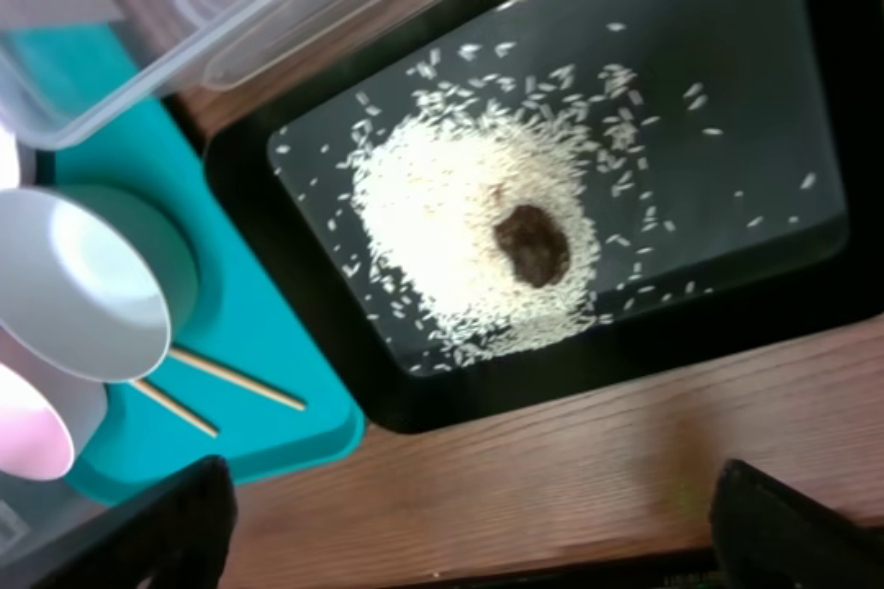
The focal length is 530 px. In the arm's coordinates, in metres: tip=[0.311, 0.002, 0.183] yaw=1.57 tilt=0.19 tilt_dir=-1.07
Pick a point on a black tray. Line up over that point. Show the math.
Black tray: pixel (799, 280)
Spot straight below the gripper: (536, 176)
Error right in the picture ≈ 0.127 m
Error up in the picture ≈ -0.042 m
Picture right, in the arm's axes = (cos(yaw), sin(yaw)) = (cos(1.57), sin(1.57)) = (0.001, 1.000)
Picture up, in the arm's axes = (-sin(yaw), cos(yaw)) = (-1.000, 0.001)
Move = error right × picture right + error up × picture up = 0.127 × (0.001, 1.000) + (-0.042) × (-1.000, 0.001) = (0.042, 0.127) m
New position = tip + move = (0.311, 0.002) + (0.042, 0.127) = (0.353, 0.129) m
Length of the move = √(0.042² + 0.127²) = 0.134 m
Lined up already (within 0.02 m)? 0.134 ≥ 0.02, so no
